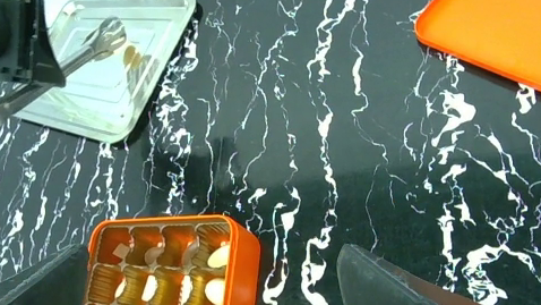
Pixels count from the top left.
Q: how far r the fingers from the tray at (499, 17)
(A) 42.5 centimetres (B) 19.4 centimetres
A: A
